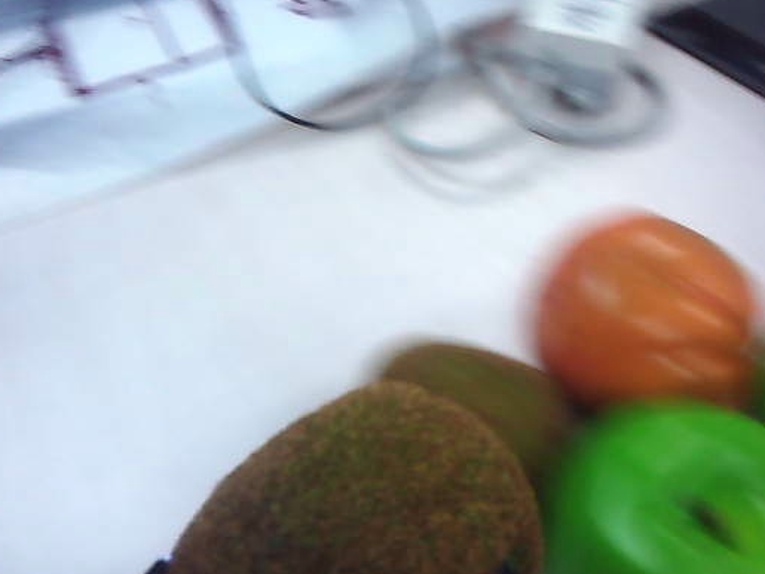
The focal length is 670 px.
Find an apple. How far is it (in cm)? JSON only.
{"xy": [704, 540], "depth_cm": 15.9}
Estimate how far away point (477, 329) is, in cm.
28.7
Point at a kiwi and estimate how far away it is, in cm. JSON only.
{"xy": [351, 547], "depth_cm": 9.1}
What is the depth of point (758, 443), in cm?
17.4
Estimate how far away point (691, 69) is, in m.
0.404
